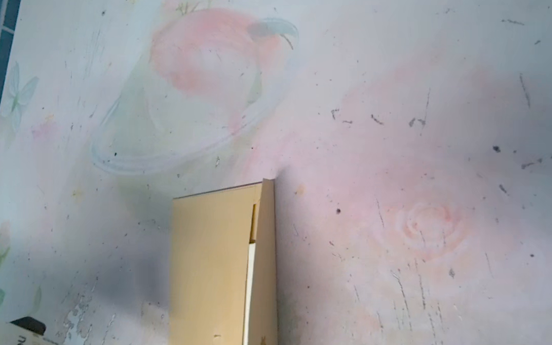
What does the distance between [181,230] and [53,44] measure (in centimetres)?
37.7

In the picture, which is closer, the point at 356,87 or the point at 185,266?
the point at 356,87

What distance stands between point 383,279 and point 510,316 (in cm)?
6.5

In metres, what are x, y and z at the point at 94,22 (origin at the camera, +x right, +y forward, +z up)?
(-0.225, 0.457, 0.173)

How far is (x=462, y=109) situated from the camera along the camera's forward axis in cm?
19.5

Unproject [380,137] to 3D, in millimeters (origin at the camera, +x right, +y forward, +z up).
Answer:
(67, 219, 20)

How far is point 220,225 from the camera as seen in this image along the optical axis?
0.919ft

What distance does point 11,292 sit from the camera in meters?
0.47

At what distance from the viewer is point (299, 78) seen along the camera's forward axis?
0.26 metres

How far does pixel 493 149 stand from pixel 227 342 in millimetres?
213

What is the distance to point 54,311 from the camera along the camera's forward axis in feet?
1.31

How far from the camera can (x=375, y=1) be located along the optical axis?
9.44 inches

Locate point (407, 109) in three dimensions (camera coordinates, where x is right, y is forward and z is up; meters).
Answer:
(0.082, 0.213, 0.036)

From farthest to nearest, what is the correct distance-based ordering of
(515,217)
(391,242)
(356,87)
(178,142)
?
(178,142) → (356,87) → (391,242) → (515,217)

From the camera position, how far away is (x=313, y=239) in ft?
0.76

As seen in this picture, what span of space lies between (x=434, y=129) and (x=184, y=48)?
248 millimetres

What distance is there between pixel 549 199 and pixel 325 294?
132 millimetres

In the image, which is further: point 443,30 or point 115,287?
point 115,287

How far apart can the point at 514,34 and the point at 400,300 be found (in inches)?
5.94

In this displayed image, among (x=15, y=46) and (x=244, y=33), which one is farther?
(x=15, y=46)

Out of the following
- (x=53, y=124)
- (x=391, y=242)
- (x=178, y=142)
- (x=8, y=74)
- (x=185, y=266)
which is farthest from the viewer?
(x=8, y=74)

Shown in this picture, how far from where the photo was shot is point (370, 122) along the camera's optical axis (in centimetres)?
22.5

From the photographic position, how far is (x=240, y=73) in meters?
0.30
